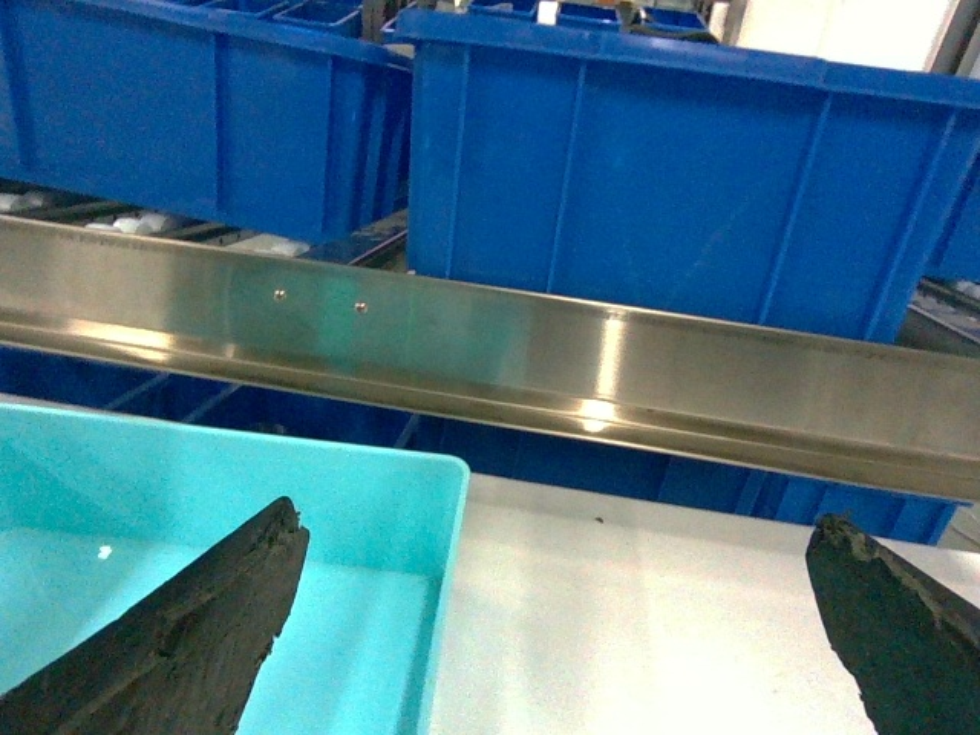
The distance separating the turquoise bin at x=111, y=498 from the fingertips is 0.404 metres.
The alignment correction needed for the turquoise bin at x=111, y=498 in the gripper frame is 0.270 metres to the left and 0.197 metres down.
